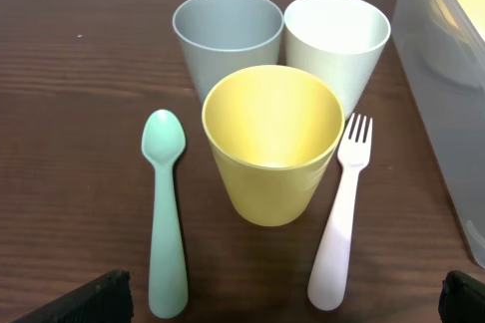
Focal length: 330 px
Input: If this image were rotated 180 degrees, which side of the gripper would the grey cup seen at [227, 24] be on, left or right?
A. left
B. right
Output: B
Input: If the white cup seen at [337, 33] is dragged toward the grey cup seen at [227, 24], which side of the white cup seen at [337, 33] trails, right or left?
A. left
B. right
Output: B
